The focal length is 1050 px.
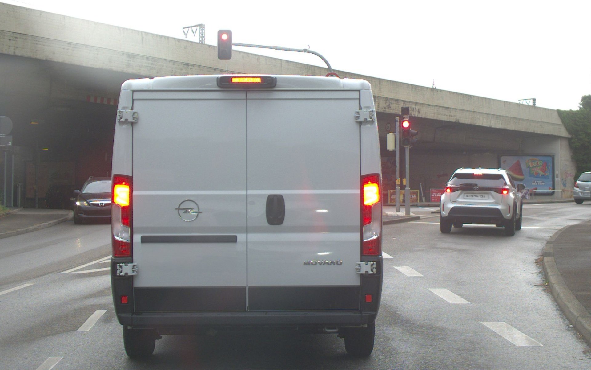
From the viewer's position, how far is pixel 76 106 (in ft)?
148

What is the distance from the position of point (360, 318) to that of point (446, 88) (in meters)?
52.8

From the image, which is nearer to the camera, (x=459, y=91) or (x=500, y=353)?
(x=500, y=353)

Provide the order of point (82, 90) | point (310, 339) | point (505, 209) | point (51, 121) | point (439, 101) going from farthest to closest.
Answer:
point (439, 101) > point (51, 121) > point (82, 90) > point (505, 209) > point (310, 339)

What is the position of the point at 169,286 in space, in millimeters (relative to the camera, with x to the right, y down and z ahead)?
(-908, 759, 7687)

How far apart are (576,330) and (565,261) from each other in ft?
20.5

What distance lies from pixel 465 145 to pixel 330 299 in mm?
65153

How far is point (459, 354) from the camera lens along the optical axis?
8778 millimetres

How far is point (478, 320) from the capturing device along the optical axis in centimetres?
1080

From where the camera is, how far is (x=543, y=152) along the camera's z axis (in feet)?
238

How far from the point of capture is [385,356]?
7713 millimetres

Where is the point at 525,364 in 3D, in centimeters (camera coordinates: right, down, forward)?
(184, 145, 837)

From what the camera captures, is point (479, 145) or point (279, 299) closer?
point (279, 299)

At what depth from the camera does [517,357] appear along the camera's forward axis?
8.73 meters

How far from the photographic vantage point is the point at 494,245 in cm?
2094

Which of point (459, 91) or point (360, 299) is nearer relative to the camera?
point (360, 299)

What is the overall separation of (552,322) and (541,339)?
1.20m

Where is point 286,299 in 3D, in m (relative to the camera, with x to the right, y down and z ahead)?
(-0.05, 0.86, 7.71)

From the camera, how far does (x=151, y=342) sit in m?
8.09

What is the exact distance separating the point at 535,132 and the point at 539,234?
156ft

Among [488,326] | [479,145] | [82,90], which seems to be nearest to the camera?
[488,326]

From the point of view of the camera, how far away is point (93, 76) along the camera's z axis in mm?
42573

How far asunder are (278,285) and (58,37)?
32229mm
